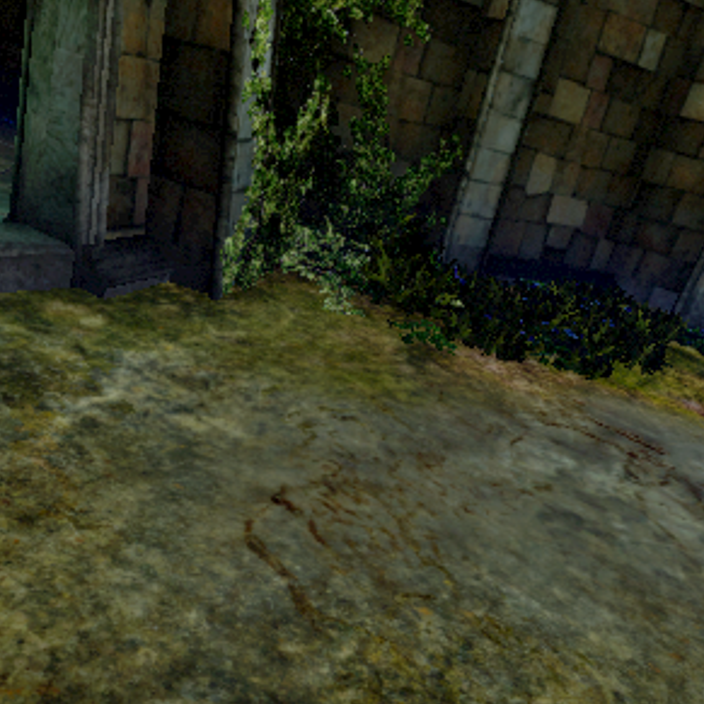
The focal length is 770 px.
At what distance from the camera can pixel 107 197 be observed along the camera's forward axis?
609 centimetres

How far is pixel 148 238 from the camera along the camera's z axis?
679 cm

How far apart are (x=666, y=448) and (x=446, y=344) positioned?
76.0 inches

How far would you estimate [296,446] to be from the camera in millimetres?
4405

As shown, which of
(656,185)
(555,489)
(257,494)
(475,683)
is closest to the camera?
(475,683)

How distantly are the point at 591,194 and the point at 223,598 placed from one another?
9.65 m

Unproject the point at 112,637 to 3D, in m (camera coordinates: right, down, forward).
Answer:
(-0.85, 1.01, 2.57)

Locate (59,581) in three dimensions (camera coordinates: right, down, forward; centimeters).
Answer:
(-110, 87, 275)

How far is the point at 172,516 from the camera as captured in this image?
3.42m

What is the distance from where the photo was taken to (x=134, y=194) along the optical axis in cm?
659

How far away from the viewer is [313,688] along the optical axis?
8.62 ft

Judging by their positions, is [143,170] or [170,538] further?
[143,170]

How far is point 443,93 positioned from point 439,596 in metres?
7.30

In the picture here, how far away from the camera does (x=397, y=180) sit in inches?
359

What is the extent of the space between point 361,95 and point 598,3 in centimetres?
353

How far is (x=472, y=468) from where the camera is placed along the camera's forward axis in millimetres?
4750

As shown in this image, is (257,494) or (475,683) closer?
(475,683)

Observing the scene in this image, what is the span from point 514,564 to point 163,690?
6.58ft

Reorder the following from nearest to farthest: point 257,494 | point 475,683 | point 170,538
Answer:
point 475,683
point 170,538
point 257,494

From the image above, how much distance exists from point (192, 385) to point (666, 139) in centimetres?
898

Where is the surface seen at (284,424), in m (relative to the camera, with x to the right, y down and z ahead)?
(-0.43, 0.46, 4.66)

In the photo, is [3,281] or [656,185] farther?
[656,185]

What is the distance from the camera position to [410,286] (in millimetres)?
6824
